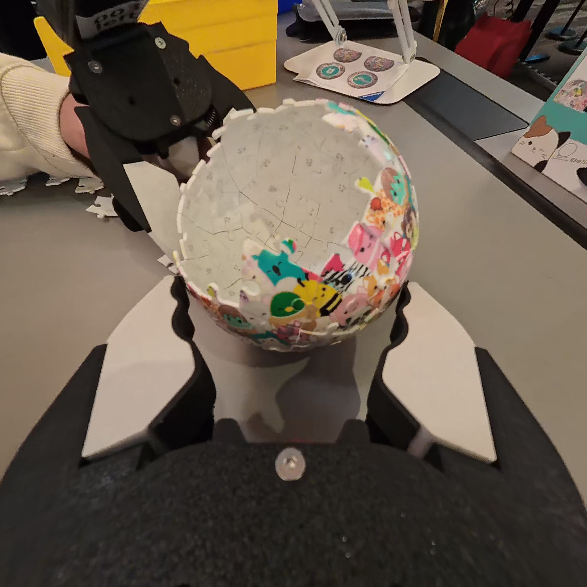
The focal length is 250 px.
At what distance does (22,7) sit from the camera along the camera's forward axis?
0.64m

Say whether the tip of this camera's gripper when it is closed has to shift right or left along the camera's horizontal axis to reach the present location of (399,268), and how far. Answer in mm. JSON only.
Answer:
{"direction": "right", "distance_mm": 45}

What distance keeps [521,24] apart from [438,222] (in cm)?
252.2

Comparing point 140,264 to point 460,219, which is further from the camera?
point 460,219

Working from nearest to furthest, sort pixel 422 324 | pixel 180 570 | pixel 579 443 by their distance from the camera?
pixel 180 570 → pixel 422 324 → pixel 579 443

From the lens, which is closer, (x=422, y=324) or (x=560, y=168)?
(x=422, y=324)

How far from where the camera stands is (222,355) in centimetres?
18.0

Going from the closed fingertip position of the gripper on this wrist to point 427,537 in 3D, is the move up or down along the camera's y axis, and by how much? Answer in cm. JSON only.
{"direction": "down", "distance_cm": 5.1}

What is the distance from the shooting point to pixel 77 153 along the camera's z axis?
20.5cm

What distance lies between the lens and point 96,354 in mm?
76

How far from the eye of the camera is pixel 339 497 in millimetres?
45

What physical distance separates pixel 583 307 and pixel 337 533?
0.27 m

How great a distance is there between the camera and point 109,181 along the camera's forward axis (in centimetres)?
14.5

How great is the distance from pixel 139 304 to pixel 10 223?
11.22 inches

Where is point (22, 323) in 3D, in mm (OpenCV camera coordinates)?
(-215, 24, 195)

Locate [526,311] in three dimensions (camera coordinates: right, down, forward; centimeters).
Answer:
(18.2, 1.4, 19.2)

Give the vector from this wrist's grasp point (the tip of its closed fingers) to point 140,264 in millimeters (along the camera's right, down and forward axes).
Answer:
(-138, -16, 80)

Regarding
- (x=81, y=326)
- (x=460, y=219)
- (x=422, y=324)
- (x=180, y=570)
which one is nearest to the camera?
(x=180, y=570)

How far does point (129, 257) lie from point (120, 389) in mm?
200

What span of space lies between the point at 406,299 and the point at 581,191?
11.79 inches

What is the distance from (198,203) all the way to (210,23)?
1.164 ft

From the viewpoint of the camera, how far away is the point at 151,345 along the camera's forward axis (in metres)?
0.08

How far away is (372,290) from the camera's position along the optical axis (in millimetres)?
97

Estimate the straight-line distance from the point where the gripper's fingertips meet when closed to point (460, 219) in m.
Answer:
0.20

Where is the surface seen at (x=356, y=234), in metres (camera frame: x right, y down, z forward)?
(0.022, -0.021, 0.086)

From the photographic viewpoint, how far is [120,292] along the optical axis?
0.684ft

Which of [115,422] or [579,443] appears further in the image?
[579,443]
